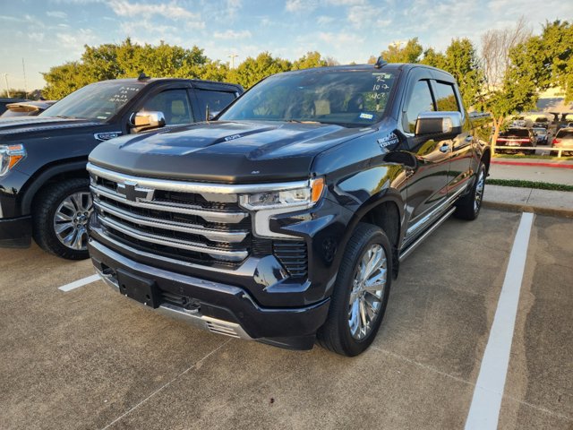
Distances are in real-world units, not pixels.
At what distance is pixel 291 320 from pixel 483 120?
5.64 m

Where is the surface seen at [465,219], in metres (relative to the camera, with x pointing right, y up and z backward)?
(2.59, -0.07, -5.71)

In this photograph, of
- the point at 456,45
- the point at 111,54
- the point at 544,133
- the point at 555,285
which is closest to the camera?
the point at 555,285

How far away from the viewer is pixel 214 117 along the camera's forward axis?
368 centimetres

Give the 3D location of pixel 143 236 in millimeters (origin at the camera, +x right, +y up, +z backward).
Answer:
(-817, -125, -2252)

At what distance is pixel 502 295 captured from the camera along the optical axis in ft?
11.3

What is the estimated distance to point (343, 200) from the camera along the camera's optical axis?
213cm

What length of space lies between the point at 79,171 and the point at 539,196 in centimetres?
720

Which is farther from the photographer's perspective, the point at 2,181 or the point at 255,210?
the point at 2,181

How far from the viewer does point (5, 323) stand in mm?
3004

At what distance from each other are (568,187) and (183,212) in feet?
26.3

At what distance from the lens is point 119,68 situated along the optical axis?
151 ft

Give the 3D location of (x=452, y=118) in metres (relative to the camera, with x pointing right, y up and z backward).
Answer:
(1.25, 0.73, -2.97)

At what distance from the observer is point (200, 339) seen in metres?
2.79

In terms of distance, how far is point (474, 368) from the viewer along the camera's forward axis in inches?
97.1

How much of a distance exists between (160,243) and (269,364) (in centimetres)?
105

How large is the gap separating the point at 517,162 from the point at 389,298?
561 inches

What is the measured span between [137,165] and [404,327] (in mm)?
2173

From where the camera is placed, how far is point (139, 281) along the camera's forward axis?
220 cm

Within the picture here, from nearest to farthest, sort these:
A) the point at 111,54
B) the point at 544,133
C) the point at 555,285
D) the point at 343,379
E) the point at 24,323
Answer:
the point at 343,379 < the point at 24,323 < the point at 555,285 < the point at 544,133 < the point at 111,54

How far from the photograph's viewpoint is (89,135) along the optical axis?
4086 mm

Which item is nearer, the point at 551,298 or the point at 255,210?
the point at 255,210

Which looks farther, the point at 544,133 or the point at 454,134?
the point at 544,133
